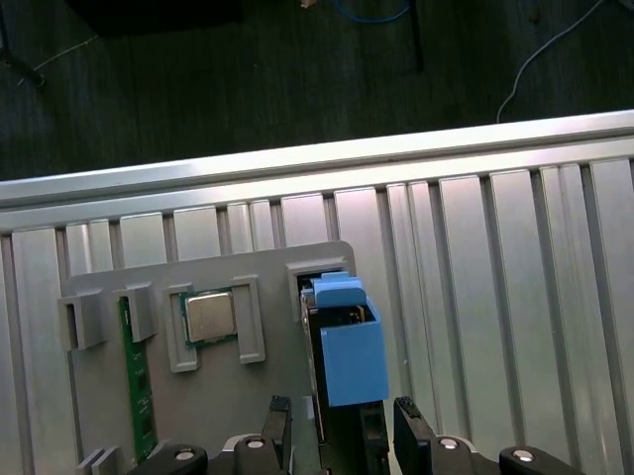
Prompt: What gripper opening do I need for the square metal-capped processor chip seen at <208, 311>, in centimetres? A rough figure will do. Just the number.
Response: 3

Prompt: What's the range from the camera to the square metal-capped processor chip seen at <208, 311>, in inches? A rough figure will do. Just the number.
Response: 11

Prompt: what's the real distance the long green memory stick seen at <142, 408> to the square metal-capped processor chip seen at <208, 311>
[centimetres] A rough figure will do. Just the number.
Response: 8

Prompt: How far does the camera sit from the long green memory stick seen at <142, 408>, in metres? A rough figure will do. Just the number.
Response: 0.26

